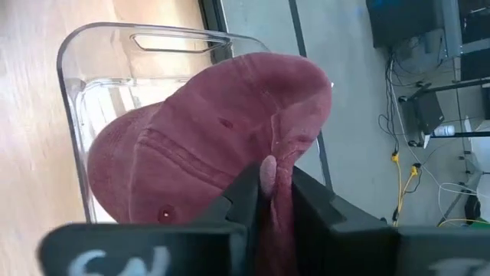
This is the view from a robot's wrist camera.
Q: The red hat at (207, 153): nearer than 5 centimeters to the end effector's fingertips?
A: Yes
